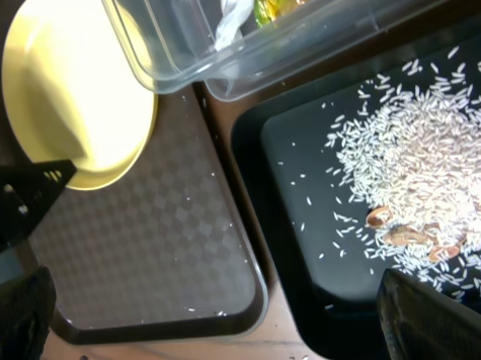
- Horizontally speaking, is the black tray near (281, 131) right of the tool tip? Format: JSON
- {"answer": true}
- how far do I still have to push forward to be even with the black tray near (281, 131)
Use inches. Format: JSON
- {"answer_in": 6.5}
